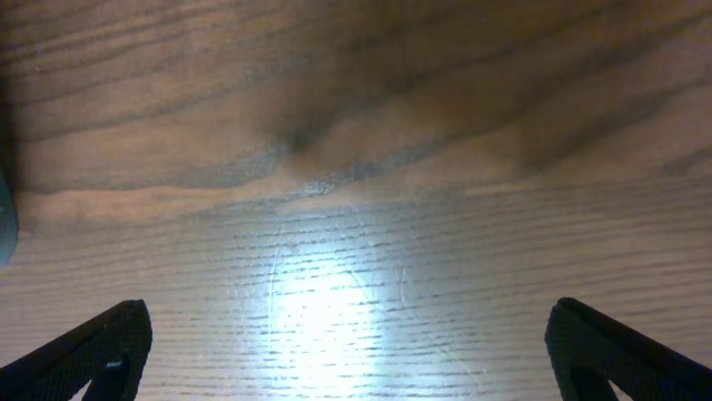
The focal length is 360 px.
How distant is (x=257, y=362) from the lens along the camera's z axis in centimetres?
17.4

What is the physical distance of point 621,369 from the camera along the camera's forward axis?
0.065m

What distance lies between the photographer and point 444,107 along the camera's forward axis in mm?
136

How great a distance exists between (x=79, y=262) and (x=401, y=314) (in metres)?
0.163

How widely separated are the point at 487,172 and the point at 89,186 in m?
0.181

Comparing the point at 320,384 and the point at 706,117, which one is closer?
the point at 706,117

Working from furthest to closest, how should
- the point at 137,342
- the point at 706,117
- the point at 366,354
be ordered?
1. the point at 366,354
2. the point at 706,117
3. the point at 137,342

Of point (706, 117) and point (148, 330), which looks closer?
point (148, 330)

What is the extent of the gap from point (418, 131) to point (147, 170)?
0.123 metres

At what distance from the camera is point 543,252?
139mm

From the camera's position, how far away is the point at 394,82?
13.7 cm

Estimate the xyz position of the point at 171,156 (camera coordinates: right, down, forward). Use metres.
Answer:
(-0.081, -0.019, 0.161)

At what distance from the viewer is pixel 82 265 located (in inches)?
7.19

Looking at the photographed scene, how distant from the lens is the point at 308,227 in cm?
15.5

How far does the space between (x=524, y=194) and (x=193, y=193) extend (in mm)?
140

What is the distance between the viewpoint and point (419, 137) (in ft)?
0.457

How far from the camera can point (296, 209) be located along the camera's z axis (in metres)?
0.155

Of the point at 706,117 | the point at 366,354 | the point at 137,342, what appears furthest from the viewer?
the point at 366,354

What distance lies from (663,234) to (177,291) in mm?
206

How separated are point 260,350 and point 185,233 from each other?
0.066 meters

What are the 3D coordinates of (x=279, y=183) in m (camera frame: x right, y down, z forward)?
(-0.031, -0.007, 0.154)

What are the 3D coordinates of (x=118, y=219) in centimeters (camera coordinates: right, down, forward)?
(-11.3, 1.0, 17.3)

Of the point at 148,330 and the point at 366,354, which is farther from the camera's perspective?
the point at 366,354
